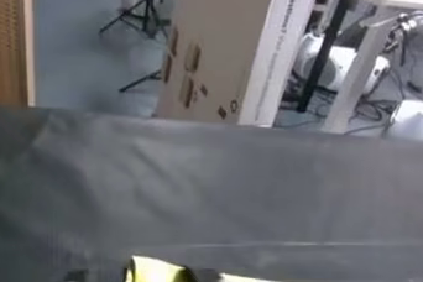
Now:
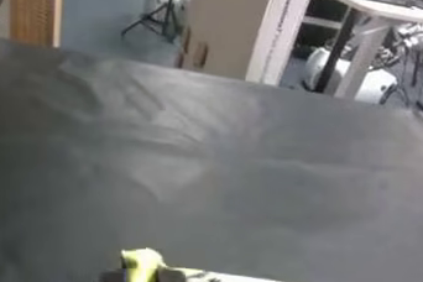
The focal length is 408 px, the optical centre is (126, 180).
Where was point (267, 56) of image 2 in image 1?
[271, 60]
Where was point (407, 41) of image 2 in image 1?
[405, 24]
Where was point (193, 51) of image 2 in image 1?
[182, 54]
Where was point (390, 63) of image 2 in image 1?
[388, 50]
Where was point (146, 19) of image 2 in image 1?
[125, 14]
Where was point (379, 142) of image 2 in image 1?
out of view
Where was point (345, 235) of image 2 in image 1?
out of view
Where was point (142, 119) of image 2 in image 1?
[165, 231]
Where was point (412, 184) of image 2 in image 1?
out of view
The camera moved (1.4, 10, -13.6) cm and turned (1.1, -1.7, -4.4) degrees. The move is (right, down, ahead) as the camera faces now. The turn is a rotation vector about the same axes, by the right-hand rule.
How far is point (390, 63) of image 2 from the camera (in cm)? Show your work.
In image 1: (388, 50)
Lens distortion: small
Without the rotation = (388, 50) rotated by (-1.1, 1.7, 4.4) degrees = (413, 77)
Parallax in x = 413 - 390 = 23 px
Pixels from centre = 413 - 126 = 287 px
Depth = (focal length · move right - pixels from centre · move ahead) / parallax = (408 · 1.4 - 287 · (-13.6)) / 23 = (571.2 - (-3903.2)) / 23 = 4474.4 / 23 = 194.5 cm
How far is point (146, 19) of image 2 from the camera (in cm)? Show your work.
In image 1: (125, 14)
Lens distortion: small
Without the rotation = (125, 14) rotated by (-1.1, 1.7, 4.4) degrees = (149, 24)
Parallax in y = 24 - 19 = 5 px, too small to triangulate
Depth ≈ 362.4 cm
